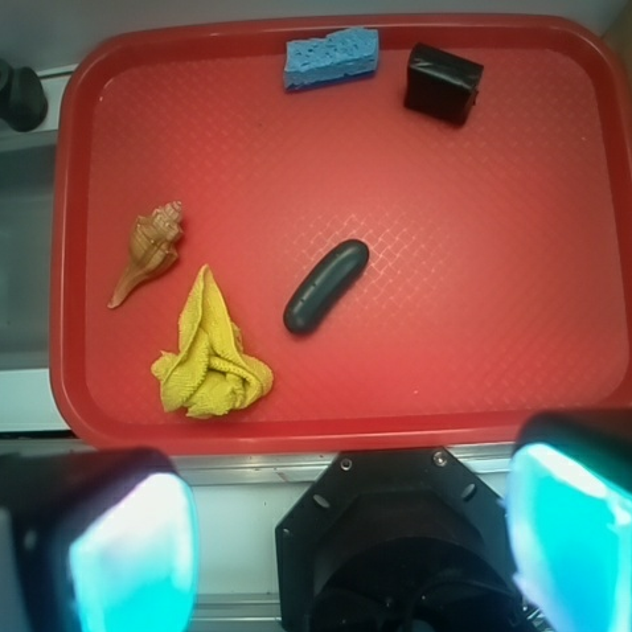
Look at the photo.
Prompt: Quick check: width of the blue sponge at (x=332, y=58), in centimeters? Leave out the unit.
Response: 3

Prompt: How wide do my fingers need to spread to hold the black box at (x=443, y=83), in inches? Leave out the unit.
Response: 2

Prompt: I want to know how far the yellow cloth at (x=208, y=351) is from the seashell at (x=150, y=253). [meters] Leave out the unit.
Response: 0.08

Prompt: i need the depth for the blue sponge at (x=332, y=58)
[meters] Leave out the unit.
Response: 0.29

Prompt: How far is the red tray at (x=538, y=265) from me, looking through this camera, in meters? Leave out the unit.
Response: 0.30

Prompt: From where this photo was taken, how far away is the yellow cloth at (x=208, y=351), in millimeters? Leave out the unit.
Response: 264

